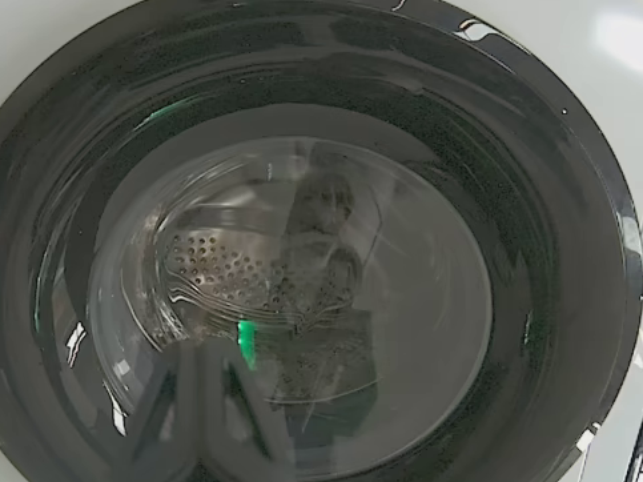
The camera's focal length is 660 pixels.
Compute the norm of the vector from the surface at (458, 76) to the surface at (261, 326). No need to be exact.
around 0.26m
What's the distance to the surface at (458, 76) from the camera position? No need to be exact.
around 0.38m
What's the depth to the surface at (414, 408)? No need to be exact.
around 0.54m
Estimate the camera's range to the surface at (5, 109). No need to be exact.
around 0.37m
